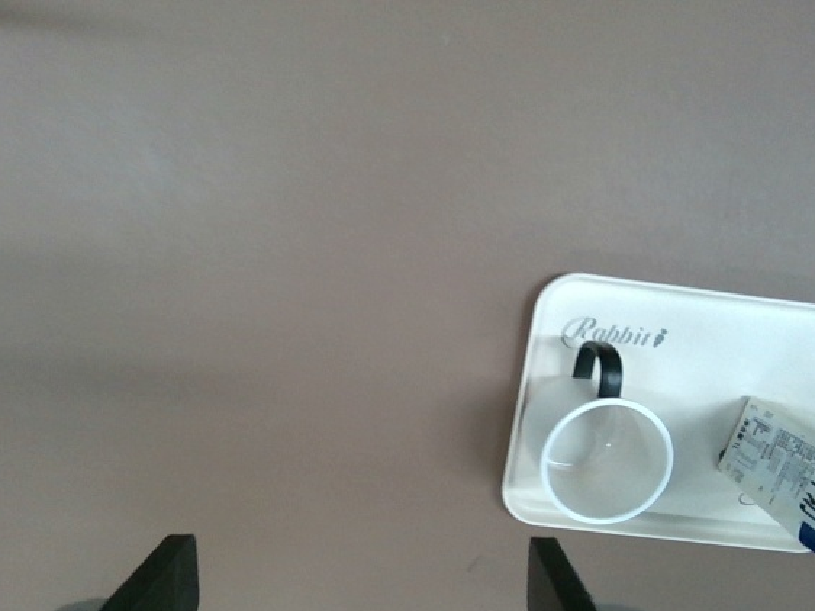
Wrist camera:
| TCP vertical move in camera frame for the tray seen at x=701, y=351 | up |
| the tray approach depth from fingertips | 311 millimeters |
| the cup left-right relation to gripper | right |
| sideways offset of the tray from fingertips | right 265 millimeters |
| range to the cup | 485 millimeters |
